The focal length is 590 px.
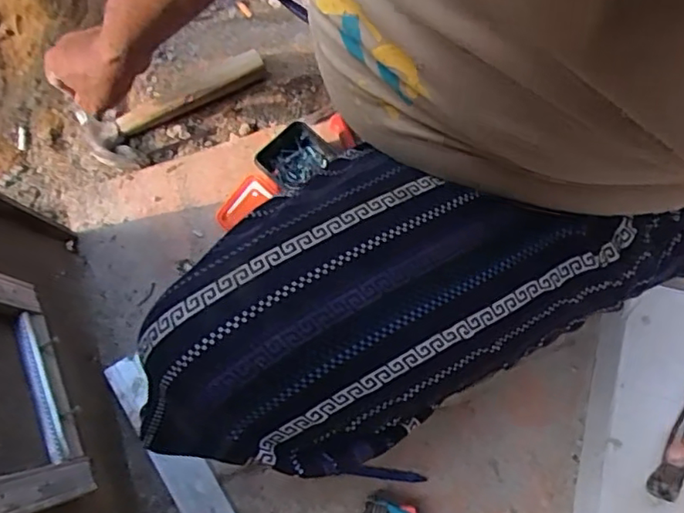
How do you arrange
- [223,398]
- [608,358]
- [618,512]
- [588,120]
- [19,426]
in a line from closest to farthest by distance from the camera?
[588,120]
[223,398]
[19,426]
[618,512]
[608,358]

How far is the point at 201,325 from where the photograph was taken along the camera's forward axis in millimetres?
338

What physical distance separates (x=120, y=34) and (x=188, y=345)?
39.0 cm

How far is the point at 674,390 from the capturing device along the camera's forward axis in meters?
0.609

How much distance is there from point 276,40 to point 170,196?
0.271m

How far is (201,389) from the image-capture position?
1.096 ft

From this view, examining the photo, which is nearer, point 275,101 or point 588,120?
point 588,120

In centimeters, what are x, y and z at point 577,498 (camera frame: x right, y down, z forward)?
(26.0, 26.7, 63.3)

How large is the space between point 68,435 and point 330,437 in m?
0.290

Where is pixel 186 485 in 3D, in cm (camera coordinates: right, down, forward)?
(-16.6, 24.7, 65.1)

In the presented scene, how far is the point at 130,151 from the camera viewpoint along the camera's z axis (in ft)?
2.597

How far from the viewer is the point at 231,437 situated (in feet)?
1.127

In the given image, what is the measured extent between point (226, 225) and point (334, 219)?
1.311 feet

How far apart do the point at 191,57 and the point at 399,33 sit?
0.599 metres

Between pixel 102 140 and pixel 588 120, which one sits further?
pixel 102 140

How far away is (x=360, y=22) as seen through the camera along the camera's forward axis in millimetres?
349

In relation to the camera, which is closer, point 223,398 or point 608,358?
point 223,398

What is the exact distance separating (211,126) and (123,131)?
0.363ft

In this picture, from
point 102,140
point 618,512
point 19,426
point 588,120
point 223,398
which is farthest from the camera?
point 102,140

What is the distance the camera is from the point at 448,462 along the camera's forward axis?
0.668 metres

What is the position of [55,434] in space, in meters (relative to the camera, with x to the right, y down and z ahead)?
(-0.245, 0.154, 0.530)

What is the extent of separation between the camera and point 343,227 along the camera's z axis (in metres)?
0.362

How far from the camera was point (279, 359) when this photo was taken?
330 mm
